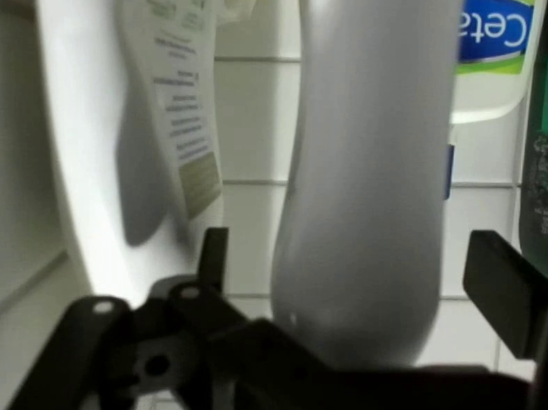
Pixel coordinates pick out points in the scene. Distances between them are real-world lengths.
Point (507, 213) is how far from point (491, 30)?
4.9 inches or so.
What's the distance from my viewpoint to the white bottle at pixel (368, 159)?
I'd say 4.5 inches.
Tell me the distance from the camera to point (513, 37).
The depth is 9.7 inches.
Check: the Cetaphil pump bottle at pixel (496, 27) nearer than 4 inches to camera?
no
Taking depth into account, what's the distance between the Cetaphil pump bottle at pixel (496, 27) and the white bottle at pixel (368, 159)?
Straight line: 6.8 inches.
